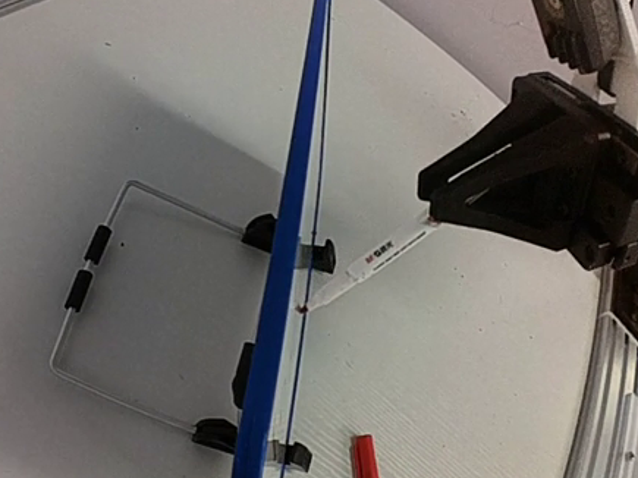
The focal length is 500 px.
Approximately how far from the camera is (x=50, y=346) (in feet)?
0.884

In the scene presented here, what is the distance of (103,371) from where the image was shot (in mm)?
279

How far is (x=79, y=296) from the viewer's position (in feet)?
0.949

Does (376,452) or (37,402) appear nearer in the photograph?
(37,402)

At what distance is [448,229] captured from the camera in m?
0.502

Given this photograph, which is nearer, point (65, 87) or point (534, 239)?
point (534, 239)

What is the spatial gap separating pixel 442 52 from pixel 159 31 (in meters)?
0.453

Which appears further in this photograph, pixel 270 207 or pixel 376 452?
pixel 270 207

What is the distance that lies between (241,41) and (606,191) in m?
0.423

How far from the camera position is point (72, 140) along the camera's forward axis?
0.354 m

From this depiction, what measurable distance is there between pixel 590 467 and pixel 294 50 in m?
0.552

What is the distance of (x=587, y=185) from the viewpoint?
0.213 meters

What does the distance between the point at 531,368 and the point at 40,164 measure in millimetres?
476

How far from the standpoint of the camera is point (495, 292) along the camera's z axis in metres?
0.487

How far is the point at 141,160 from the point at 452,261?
30.2 centimetres

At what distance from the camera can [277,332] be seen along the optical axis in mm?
103

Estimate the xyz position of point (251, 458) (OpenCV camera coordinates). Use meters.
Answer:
(-0.012, 0.041, 0.086)

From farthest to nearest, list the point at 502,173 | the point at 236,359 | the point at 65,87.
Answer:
the point at 65,87 > the point at 236,359 > the point at 502,173

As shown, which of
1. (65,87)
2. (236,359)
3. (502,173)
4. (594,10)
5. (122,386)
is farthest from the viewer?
(65,87)

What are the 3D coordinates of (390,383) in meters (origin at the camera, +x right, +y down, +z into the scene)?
(0.057, 0.110, 0.373)

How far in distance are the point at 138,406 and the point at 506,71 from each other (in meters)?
0.720

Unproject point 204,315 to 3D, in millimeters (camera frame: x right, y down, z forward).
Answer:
(-78, 53, 331)

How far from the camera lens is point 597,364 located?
1.673ft
